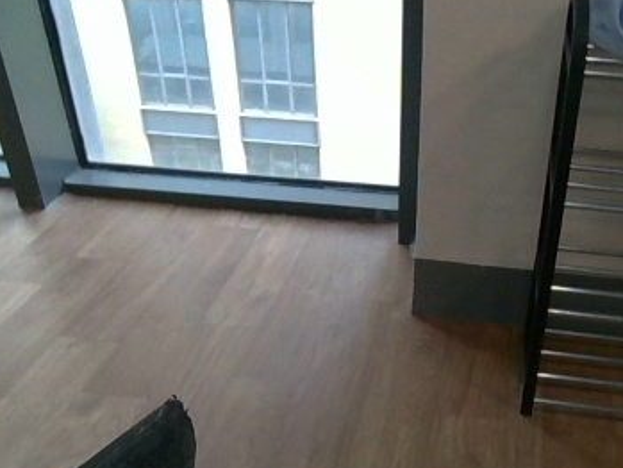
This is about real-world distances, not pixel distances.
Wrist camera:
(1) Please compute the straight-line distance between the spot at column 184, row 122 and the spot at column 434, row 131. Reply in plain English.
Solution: That's roughly 81 cm.
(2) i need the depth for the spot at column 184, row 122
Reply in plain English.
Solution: It's about 170 cm away.
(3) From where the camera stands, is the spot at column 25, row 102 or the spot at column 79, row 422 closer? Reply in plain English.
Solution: Looks like the spot at column 79, row 422.
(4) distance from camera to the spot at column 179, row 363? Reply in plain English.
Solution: It's about 109 cm away.
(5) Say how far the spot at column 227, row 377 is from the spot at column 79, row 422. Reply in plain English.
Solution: It's about 20 cm.
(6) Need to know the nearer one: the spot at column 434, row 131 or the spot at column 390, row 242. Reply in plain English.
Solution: Should be the spot at column 434, row 131.
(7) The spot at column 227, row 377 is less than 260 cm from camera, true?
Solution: Yep.
